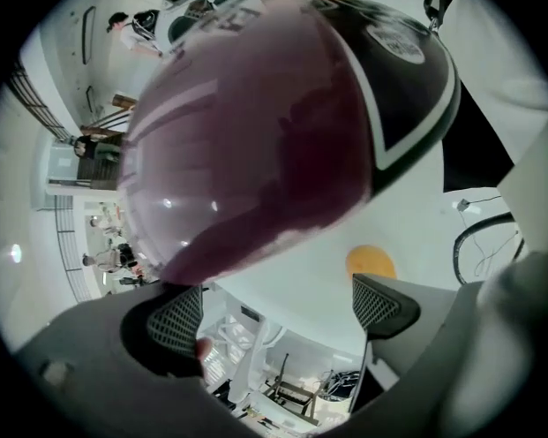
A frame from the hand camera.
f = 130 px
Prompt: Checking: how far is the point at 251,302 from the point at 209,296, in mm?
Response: I get 1083 millimetres.

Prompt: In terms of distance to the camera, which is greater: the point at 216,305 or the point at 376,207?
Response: Farther: the point at 216,305

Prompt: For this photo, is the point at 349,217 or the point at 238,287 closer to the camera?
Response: Pretty sure it's the point at 349,217.

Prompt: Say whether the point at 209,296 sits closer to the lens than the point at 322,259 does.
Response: no

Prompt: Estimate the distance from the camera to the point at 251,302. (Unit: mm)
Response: It's roughly 343 millimetres from the lens.

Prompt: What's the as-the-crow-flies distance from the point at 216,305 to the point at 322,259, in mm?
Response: About 1237 millimetres apart.

